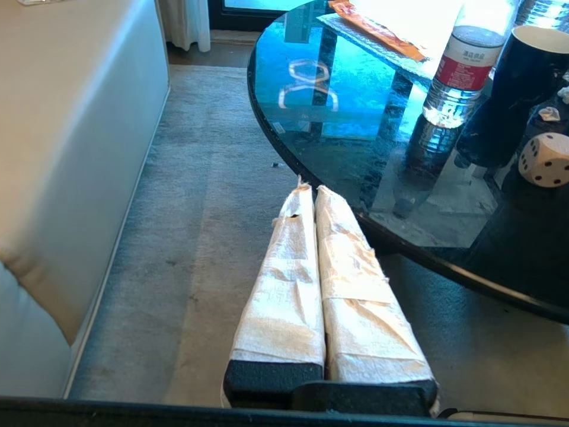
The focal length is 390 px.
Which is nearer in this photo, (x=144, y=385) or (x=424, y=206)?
(x=424, y=206)

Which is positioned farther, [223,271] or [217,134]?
[217,134]

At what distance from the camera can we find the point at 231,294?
82.8cm

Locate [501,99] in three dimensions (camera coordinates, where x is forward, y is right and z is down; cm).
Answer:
(59.0, 33.0, -17.4)

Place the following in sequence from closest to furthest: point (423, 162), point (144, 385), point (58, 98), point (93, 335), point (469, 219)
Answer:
1. point (469, 219)
2. point (423, 162)
3. point (58, 98)
4. point (144, 385)
5. point (93, 335)

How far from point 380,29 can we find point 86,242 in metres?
0.66

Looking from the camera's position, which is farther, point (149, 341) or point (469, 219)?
point (149, 341)

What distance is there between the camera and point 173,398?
0.68 meters

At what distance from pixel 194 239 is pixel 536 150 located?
0.71 meters

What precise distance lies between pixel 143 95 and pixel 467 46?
63.1cm

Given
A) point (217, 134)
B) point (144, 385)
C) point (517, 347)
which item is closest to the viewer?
point (144, 385)

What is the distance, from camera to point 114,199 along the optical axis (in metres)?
0.66

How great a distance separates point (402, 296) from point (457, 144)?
17.05 inches

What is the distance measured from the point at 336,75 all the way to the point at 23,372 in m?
0.60

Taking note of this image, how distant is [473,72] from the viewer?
484 millimetres

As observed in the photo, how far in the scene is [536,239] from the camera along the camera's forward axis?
1.361 ft

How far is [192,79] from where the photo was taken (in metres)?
1.42

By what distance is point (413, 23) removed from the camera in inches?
31.55

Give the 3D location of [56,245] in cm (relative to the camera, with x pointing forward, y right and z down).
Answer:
(47.6, -29.0, 4.1)

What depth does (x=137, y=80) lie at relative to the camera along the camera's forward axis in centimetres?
77.5

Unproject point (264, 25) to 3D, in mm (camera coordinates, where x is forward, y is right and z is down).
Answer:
(1728, -94, -846)

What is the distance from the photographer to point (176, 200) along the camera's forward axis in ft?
3.29

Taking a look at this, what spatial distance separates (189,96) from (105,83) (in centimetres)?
74.9
